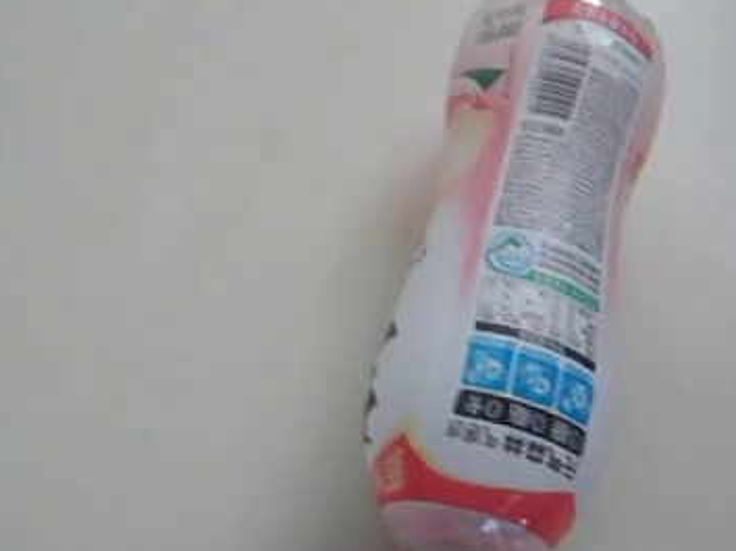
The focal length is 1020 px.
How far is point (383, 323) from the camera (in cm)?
32.3
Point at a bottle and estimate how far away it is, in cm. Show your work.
Pixel: (520, 294)
Edges: (414, 262), (606, 299)
Size in pixels = sqrt((606 - 414)**2 + (299 - 262)**2) = 196 px
Actual size ~ 5.3 cm
Depth = focal length * actual size / size in pixels = 1020 * 5.3 / 196 = 27.6 cm
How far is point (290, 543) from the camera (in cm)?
29.4
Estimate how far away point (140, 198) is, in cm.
32.9
